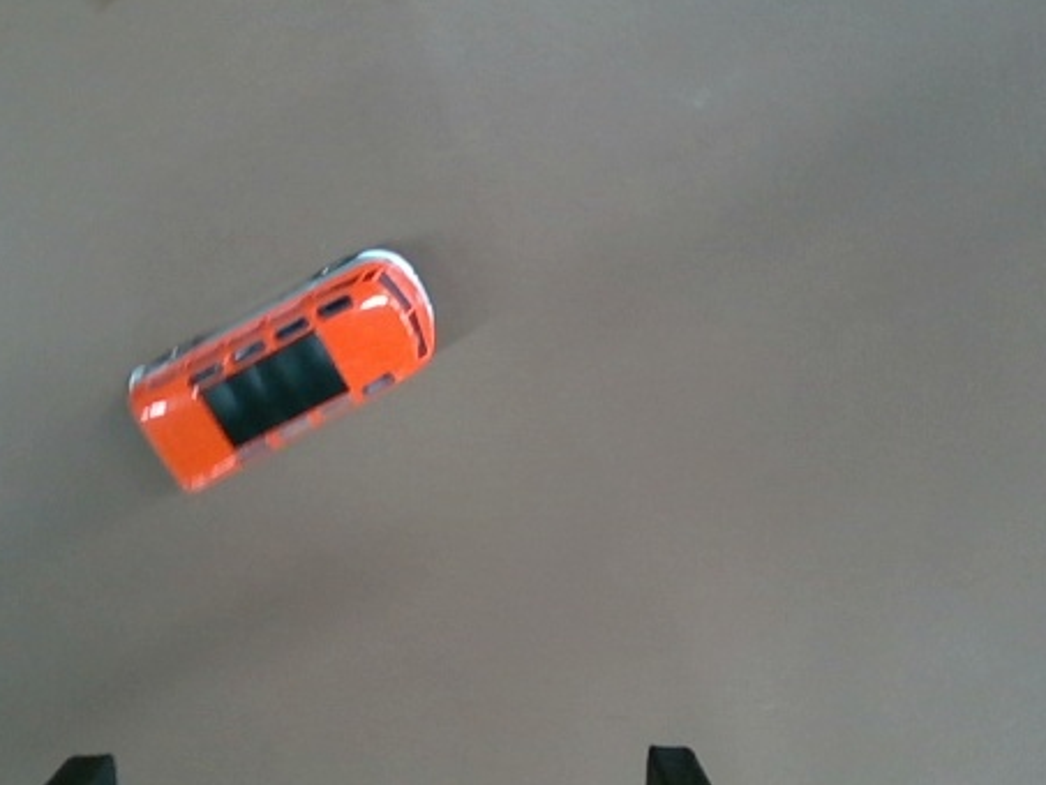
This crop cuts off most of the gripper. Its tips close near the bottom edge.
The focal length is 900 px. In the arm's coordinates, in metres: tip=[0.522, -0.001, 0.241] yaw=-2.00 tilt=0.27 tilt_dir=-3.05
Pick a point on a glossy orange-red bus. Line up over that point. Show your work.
Glossy orange-red bus: at (238, 391)
Spot straight below the gripper: (342, 397)
Error right in the picture ≈ -0.040 m
Error up in the picture ≈ 0.020 m
Picture right, in the arm's axes = (cos(yaw), sin(yaw)) = (cos(-2.00), sin(-2.00)) = (-0.416, -0.909)
Picture up, in the arm's axes = (-sin(yaw), cos(yaw)) = (0.909, -0.416)
Move = error right * picture right + error up * picture up = -0.040 * (-0.416, -0.909) + 0.020 * (0.909, -0.416) = (0.035, 0.028) m
Goal = tip + move = (0.522, -0.001) + (0.035, 0.028) = (0.557, 0.027) m
Distance to move = sqrt(0.035^2 + 0.028^2) = 0.045 m
Lined up before moving (within 0.02 m)? 0.045 >= 0.02, so no
